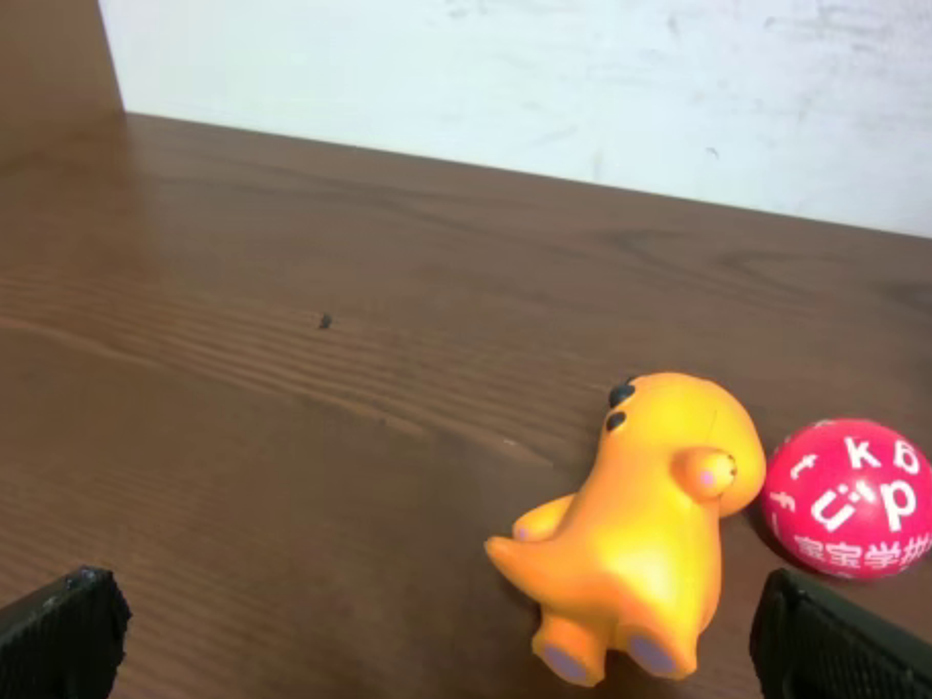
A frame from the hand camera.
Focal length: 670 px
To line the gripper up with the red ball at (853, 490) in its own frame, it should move 15.8 centimetres to the right and 7.6 centimetres down.
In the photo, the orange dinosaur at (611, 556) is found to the right of the gripper.
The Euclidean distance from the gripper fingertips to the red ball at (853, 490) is 21.9 centimetres.
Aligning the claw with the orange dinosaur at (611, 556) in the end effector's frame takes 5.8 centimetres to the right and 7.3 centimetres down.
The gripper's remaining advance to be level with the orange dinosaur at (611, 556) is 9.2 centimetres.
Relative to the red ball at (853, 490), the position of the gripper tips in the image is lower.
